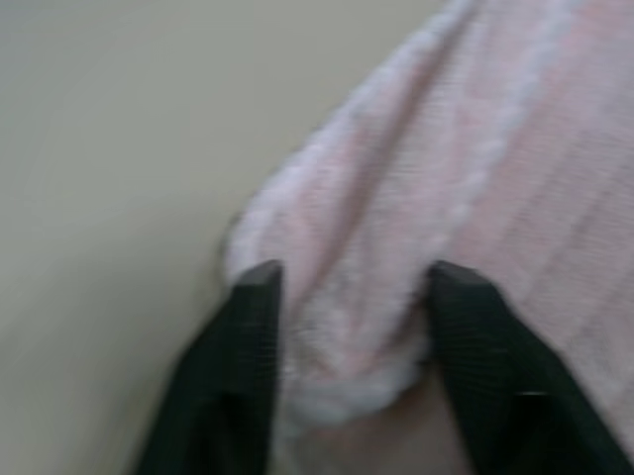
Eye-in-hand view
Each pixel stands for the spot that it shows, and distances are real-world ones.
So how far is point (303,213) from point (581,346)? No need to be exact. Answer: About 7cm.
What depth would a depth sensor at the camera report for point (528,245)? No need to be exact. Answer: About 10cm.
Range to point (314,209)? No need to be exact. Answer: About 10cm.
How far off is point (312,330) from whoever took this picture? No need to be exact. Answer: About 9cm.
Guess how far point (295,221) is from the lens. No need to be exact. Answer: About 10cm.
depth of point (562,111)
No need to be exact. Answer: About 11cm.
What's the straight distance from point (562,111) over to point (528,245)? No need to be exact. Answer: About 4cm.
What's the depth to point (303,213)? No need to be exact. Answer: About 10cm.
